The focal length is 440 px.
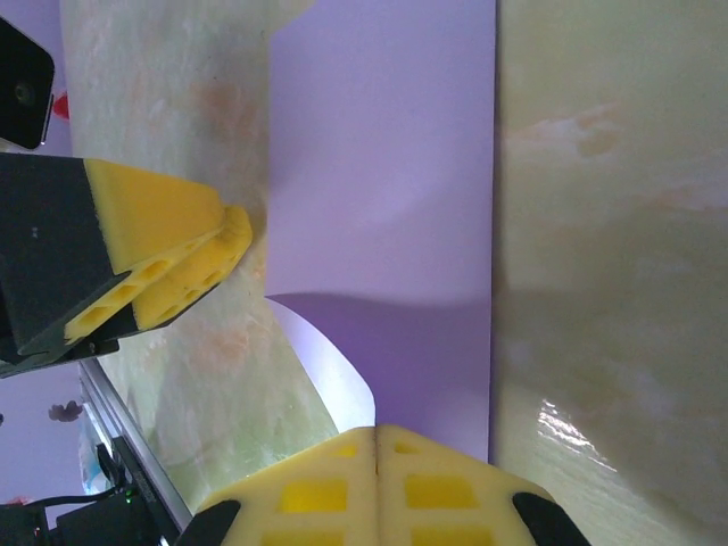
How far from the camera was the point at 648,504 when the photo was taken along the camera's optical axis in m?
0.087

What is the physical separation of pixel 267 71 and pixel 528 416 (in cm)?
15.3

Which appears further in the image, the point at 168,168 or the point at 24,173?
the point at 168,168

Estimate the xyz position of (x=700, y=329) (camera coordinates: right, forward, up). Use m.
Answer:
(0.059, 0.077, -0.010)

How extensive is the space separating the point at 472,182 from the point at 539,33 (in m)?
0.034

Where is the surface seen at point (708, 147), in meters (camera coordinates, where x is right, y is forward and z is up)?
(0.057, 0.074, 0.021)

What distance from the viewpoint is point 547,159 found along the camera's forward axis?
9.5 cm

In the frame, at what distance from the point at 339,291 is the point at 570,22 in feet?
0.323

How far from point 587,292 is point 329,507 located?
6.5cm

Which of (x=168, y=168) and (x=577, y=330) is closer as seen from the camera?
(x=577, y=330)

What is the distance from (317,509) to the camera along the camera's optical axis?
0.073 metres

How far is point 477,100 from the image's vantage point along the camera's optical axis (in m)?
0.105

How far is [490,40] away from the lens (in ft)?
0.331

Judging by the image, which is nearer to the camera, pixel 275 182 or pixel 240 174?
pixel 275 182

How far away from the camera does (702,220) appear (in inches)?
2.97

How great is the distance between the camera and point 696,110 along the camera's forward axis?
74 millimetres

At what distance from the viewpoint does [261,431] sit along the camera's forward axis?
0.695 ft
